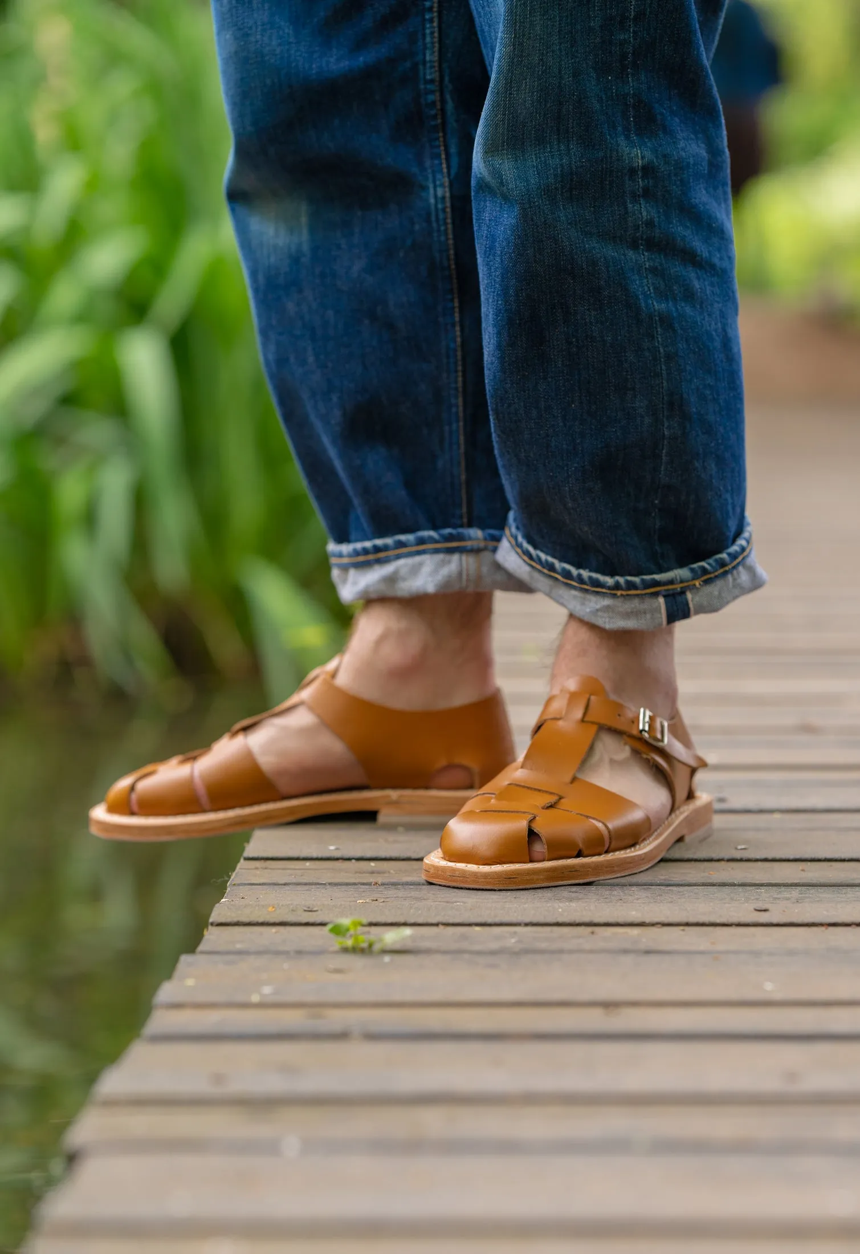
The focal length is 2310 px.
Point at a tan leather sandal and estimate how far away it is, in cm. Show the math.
Location: (259, 800)
Endpoints: (89, 815), (506, 732)
Span in pixels = √((506 − 89)² + (815 − 732)²) = 425 px
Real span ≈ 28.9 cm
Distance = focal length × real span / span in pixels = 2310 × 28.9 / 425 = 157.1 cm
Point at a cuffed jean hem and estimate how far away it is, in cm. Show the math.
Location: (636, 590)
Endpoints: (495, 560), (758, 587)
Span in pixels = √((758 − 495)² + (587 − 560)²) = 264 px
Real span ≈ 16.4 cm
Distance = focal length × real span / span in pixels = 2310 × 16.4 / 264 = 143.5 cm
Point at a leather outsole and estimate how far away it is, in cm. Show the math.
Location: (281, 811)
Endpoints: (89, 826), (469, 797)
Span in pixels = √((469 − 89)² + (826 − 797)²) = 381 px
Real span ≈ 25.9 cm
Distance = focal length × real span / span in pixels = 2310 × 25.9 / 381 = 157.0 cm
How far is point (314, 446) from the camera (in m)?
1.58
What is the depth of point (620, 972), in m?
1.26
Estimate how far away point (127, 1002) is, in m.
1.91
